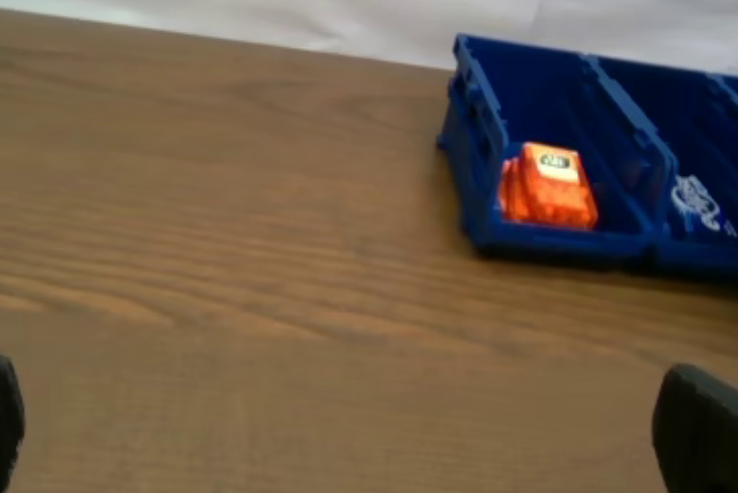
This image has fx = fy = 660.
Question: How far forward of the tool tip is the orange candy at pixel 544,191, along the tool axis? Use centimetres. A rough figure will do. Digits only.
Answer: 27

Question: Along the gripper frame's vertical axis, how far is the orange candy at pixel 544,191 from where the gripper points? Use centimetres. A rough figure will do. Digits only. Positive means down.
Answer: 11

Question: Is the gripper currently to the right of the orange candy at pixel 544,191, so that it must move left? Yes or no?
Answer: No.

